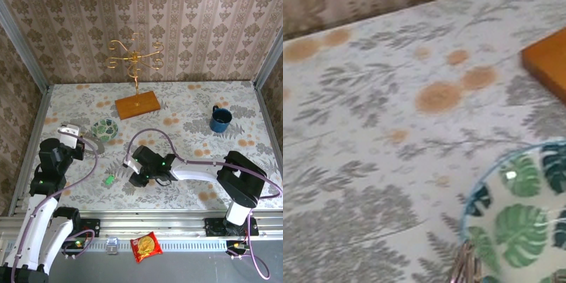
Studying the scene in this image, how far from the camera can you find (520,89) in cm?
46.8

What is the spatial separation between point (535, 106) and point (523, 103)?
12 mm

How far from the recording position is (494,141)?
434mm

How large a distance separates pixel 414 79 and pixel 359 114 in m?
0.061

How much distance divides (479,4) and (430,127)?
0.178m

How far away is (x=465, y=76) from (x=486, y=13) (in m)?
0.098

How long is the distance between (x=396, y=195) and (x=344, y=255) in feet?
0.195

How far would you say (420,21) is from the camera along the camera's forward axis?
1.871 ft

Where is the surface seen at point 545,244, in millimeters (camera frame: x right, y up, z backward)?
(78, -66, -350)

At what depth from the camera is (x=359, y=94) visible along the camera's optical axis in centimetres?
51.2

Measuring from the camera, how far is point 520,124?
440 mm

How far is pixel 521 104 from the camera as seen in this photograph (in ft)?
1.493

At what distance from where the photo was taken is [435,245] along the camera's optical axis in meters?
0.381

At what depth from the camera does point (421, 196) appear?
413 millimetres

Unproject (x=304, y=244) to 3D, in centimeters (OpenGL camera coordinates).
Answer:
(-8.7, -7.5, -40.9)

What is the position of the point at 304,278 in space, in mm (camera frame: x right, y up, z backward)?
(-82, -94, -388)

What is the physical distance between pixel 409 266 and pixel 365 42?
27.3 cm

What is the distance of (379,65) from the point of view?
0.536 m
